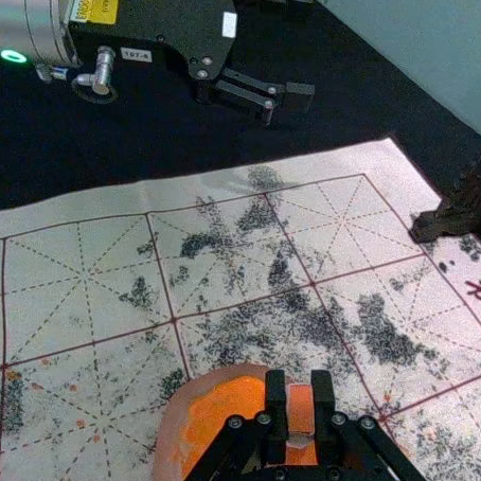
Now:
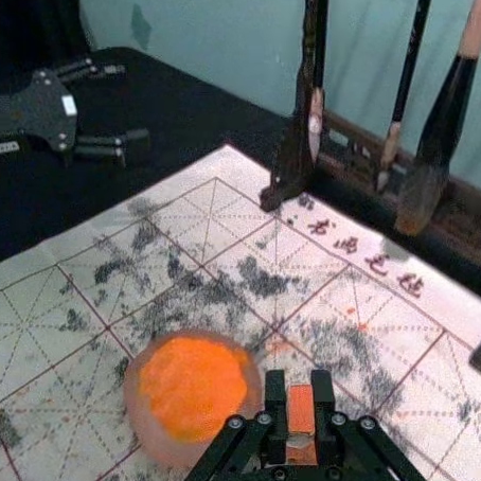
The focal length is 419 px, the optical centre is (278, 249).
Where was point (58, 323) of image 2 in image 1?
[121, 289]
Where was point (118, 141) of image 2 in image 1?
[272, 90]
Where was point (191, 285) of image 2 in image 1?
[291, 304]
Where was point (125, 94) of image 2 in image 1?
[289, 44]
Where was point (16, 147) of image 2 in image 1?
[148, 59]
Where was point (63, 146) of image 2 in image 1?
[203, 75]
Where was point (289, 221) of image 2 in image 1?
[442, 267]
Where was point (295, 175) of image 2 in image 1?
[472, 209]
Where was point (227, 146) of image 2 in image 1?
[389, 141]
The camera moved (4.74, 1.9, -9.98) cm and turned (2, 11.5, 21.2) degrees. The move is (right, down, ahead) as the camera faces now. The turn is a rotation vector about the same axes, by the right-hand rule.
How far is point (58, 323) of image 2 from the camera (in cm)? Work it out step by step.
Same point in image 1: (121, 289)
Lens distortion: small
With the camera's turn undone = (121, 289) rotated by (-2, -11.5, -21.2) degrees = (48, 385)
Parallax in y = 385 - 323 = 62 px
Pixels from centre = 385 - 249 = 136 px
Depth = (focal length · move down - pixels from centre · move ahead) / parallax = (419 · 1.9 - 136 · (-9.98)) / 62 = (796.1 - (-1357.28)) / 62 = 2153.38 / 62 = 34.7 cm
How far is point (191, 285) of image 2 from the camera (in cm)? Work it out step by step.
Same point in image 1: (291, 304)
Lens distortion: small
With the camera's turn undone = (291, 304) rotated by (-2, -11.5, -21.2) degrees = (230, 326)
Parallax in y = 326 - 285 = 41 px
Pixels from centre = 326 - 249 = 77 px
Depth = (focal length · move down - pixels from centre · move ahead) / parallax = (419 · 1.9 - 77 · (-9.98)) / 41 = (796.1 - (-768.46)) / 41 = 1564.56 / 41 = 38.2 cm
